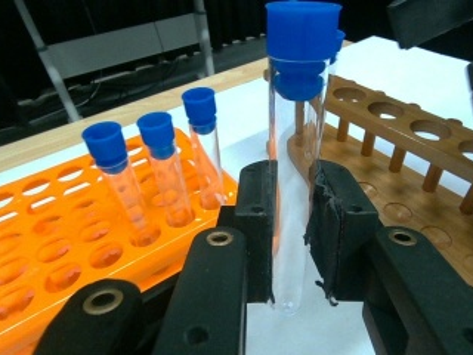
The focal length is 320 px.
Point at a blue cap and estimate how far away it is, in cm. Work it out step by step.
Position in the image: (101, 135)
Opposite edges: (98, 124), (119, 171)
Size in the image = sqrt((119 - 98)^2 + (171 - 124)^2) = 51 px
Physical size ≈ 2.3 cm
Depth = focal length * physical size / size in the image = 320 * 2.3 / 51 = 14.4 cm
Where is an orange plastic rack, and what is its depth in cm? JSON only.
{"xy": [40, 232], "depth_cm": 19.1}
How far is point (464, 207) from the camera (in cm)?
22.6
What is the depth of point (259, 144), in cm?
33.2
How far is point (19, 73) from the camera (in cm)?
176.0
